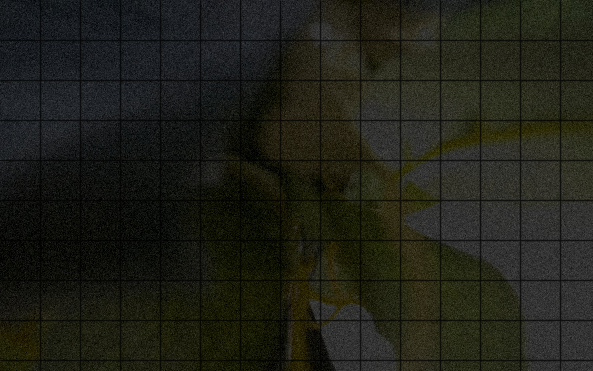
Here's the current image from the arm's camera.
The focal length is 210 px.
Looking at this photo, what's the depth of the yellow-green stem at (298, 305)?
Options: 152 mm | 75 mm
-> 75 mm
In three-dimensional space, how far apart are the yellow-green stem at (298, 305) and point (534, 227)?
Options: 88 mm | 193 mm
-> 88 mm
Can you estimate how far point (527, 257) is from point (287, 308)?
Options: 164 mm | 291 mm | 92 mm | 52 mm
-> 92 mm
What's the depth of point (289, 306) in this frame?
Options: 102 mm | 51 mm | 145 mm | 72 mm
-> 72 mm
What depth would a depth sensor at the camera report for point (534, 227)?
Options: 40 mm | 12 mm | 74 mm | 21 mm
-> 74 mm
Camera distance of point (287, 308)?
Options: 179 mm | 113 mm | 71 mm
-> 71 mm
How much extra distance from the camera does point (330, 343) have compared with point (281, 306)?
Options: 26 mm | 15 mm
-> 26 mm
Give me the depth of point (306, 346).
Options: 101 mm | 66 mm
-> 66 mm
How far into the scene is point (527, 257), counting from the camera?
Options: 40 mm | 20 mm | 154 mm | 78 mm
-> 78 mm
